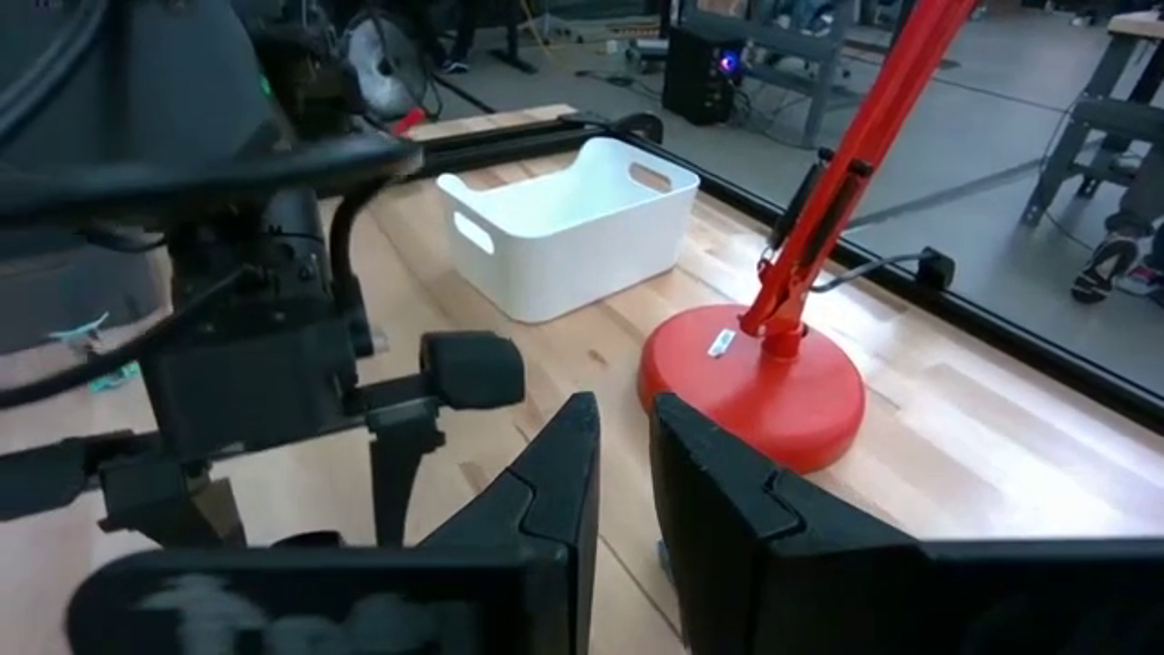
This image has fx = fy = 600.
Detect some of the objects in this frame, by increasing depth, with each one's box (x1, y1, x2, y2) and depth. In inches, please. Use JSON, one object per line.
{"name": "red desk lamp", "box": [638, 0, 977, 473], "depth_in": 14.9}
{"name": "white plastic bin", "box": [436, 138, 700, 324], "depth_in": 16.6}
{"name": "black computer tower", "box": [662, 24, 744, 126], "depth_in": 135.6}

